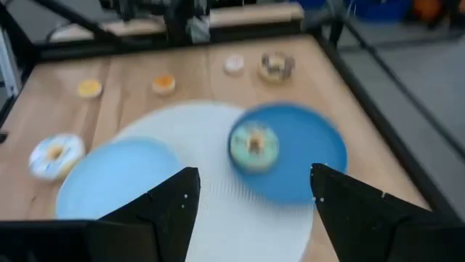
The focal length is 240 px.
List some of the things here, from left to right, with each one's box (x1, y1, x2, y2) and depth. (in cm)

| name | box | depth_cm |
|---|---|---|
| small white round object | [29, 134, 85, 180] | 39.3 |
| light blue plate | [56, 138, 182, 219] | 38.6 |
| white placemat | [116, 101, 313, 262] | 34.3 |
| small white round object | [152, 74, 176, 95] | 51.6 |
| small white round object | [224, 55, 244, 76] | 56.6 |
| green donut | [230, 122, 279, 172] | 37.8 |
| blue plate | [231, 103, 347, 204] | 41.9 |

